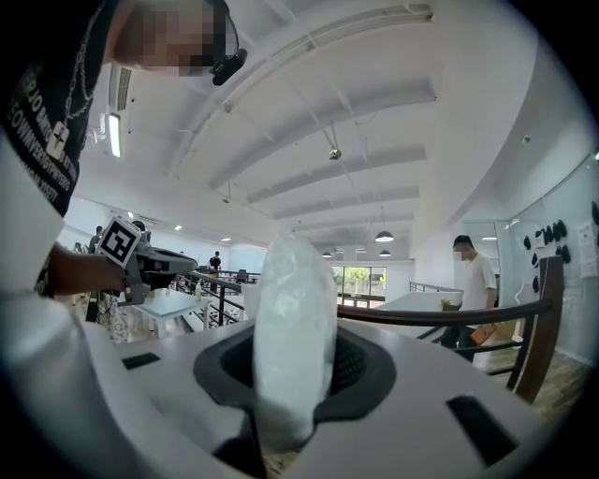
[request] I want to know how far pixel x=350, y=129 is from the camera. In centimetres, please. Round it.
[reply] 206 centimetres
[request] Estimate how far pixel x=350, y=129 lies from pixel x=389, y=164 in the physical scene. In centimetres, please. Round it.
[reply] 120 centimetres
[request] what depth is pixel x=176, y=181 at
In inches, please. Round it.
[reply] 123 inches
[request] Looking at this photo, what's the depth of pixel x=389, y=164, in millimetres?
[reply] 2546 millimetres
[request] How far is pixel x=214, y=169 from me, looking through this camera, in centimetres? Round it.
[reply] 313 centimetres
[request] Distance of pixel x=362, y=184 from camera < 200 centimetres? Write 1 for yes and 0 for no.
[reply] 0
